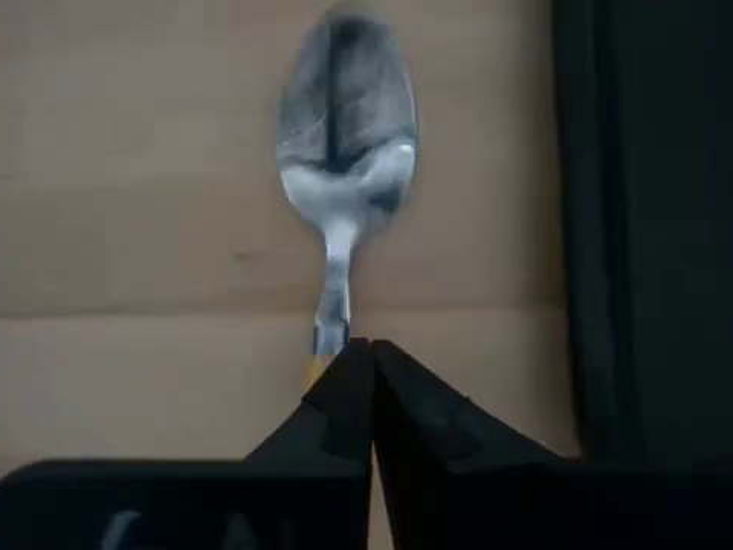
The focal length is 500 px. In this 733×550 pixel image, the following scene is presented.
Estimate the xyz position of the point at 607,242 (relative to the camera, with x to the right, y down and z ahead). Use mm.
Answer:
(64, -9, 137)

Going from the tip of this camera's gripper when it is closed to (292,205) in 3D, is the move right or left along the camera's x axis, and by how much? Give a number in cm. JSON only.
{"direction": "left", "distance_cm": 2.4}

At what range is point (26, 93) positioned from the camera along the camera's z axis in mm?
155

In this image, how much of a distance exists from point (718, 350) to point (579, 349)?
4.3 cm

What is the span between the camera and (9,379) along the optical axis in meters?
0.150

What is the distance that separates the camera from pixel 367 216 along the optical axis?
0.469ft

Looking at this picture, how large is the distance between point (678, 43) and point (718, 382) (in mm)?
95

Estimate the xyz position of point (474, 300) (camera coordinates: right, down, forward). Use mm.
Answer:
(31, 7, 145)

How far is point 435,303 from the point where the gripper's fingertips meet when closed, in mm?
42

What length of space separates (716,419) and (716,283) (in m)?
0.037

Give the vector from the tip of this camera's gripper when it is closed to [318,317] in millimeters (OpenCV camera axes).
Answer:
(-16, -8, 34)

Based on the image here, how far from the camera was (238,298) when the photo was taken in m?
0.150

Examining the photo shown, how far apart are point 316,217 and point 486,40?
7.3 cm

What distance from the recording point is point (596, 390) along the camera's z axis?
0.129 m

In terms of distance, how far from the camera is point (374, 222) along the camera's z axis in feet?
0.471

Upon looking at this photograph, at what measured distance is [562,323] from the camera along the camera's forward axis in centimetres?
14.6

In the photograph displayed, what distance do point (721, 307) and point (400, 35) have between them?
120mm

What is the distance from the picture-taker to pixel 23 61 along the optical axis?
156 mm

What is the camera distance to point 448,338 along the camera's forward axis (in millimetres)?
144

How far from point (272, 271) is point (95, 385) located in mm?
68

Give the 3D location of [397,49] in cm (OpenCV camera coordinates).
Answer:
(0.9, -6.7, 14.9)

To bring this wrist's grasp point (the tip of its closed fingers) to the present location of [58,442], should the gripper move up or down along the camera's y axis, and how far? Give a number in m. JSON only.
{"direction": "down", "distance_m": 0.033}
